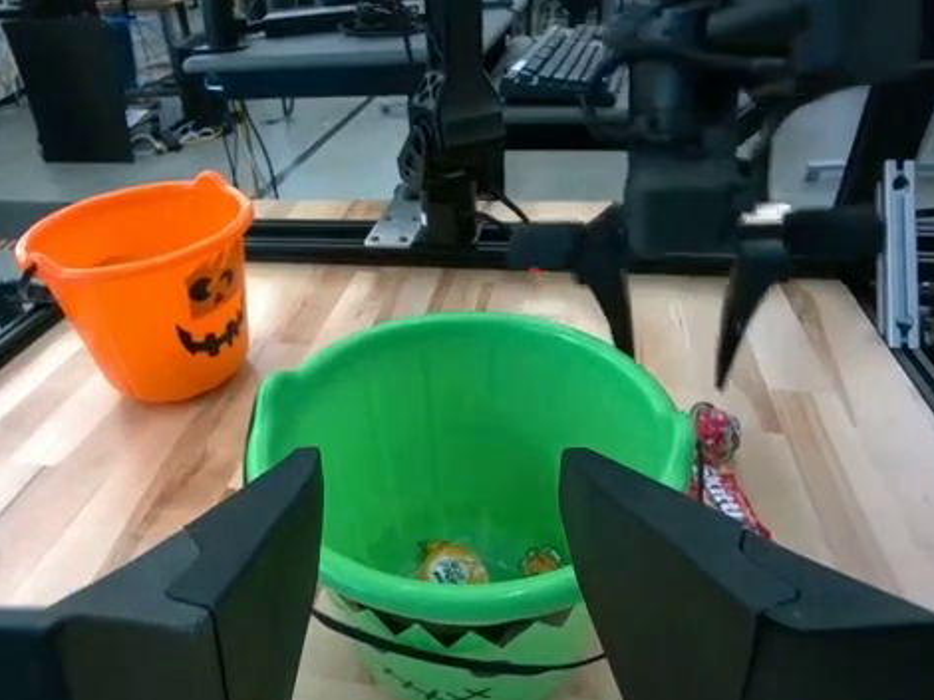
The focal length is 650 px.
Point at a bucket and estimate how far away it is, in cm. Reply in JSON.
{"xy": [444, 404], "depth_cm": 33.6}
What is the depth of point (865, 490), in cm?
37.1
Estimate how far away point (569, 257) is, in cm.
36.9
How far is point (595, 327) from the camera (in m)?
0.541
